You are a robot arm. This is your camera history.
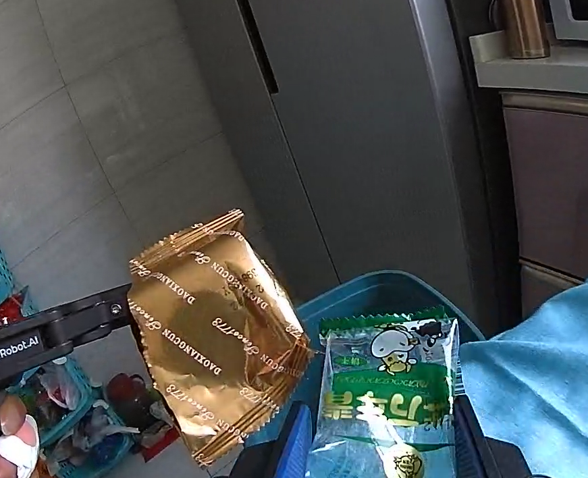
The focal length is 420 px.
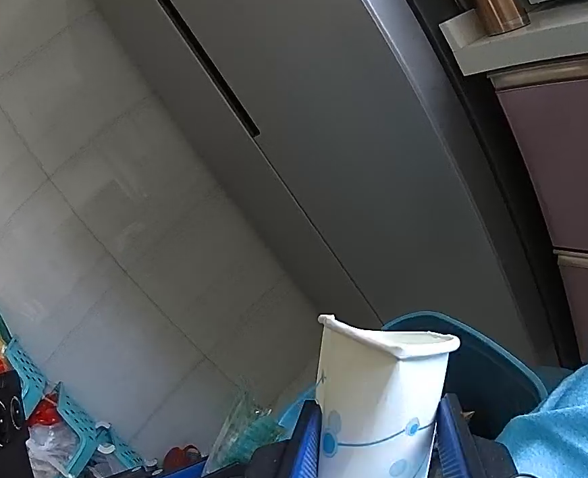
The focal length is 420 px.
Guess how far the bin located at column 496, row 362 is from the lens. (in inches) 9.9 inches
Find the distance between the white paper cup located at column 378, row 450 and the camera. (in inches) 3.5 inches
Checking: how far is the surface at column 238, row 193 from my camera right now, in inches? 51.8 inches
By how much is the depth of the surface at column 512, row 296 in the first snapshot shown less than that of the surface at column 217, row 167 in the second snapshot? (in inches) 20.4 inches
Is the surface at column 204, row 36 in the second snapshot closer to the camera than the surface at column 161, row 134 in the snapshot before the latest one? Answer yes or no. yes
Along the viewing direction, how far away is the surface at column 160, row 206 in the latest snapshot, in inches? 51.6 inches
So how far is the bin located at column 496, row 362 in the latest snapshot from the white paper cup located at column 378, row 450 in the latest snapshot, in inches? 8.1 inches
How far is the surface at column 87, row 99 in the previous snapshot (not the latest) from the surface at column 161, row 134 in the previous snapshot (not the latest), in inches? 11.4 inches
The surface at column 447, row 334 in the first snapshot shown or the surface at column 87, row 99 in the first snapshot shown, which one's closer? the surface at column 447, row 334 in the first snapshot shown
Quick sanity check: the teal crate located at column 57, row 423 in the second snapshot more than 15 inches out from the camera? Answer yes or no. yes
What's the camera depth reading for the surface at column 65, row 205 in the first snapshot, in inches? 47.4 inches
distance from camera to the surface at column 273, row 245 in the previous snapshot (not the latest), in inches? 62.9 inches
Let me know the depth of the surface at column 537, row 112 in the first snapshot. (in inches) 20.5 inches
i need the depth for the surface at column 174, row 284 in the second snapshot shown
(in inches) 52.7 inches
